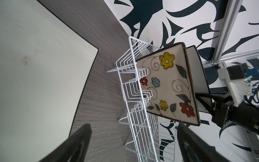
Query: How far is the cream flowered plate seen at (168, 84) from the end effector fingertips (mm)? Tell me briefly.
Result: Something like 227 mm.
